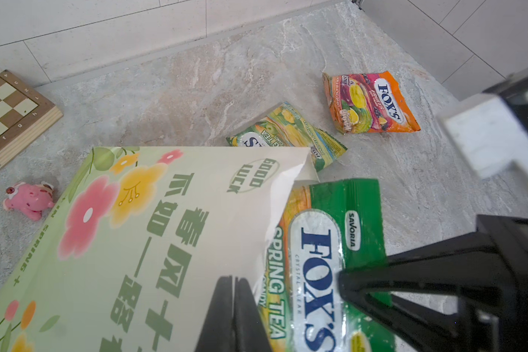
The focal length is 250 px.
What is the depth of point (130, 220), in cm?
16.9
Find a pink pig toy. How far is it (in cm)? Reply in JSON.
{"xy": [30, 199], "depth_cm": 33.1}
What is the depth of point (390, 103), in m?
0.48
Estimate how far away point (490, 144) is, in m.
0.10
